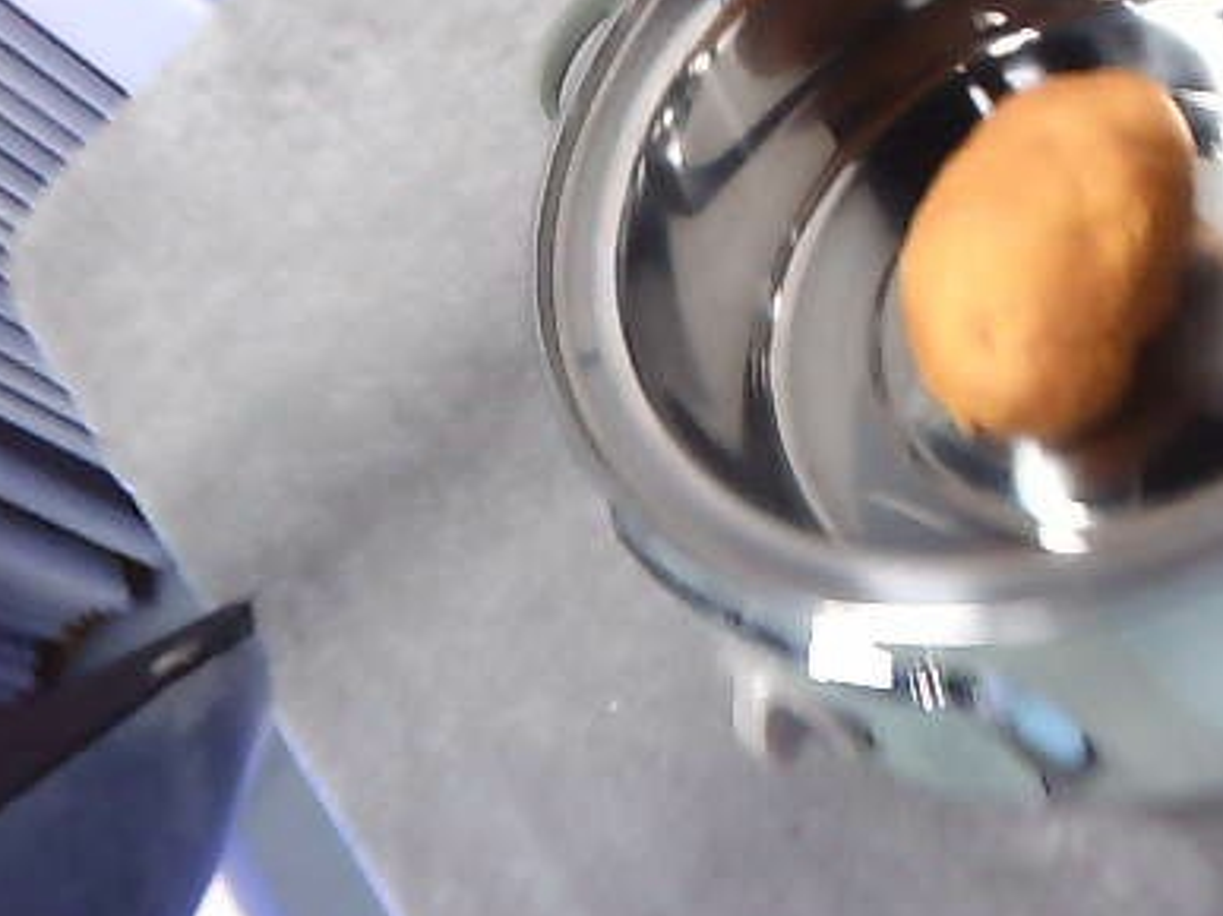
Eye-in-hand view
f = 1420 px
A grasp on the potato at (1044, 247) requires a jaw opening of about 6.6 centimeters.
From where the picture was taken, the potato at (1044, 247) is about 32.2 centimeters away.
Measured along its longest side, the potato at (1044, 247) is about 9.2 centimeters.
